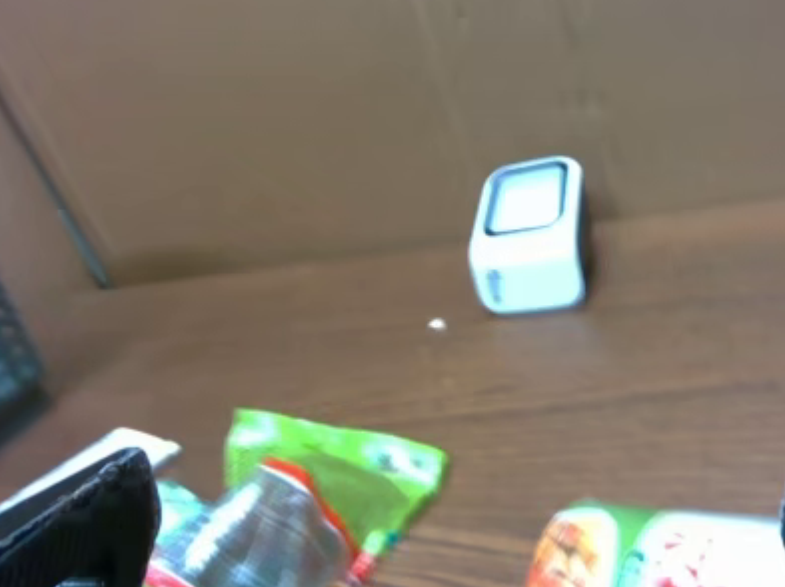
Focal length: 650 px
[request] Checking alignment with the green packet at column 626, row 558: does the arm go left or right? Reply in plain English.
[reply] Going by the photo, right.
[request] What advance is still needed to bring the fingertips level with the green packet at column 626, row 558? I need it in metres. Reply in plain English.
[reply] It's 0.086 m.
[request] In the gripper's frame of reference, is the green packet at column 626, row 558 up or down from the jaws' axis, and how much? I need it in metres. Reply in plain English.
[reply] Moving 0.118 m down aligns it.
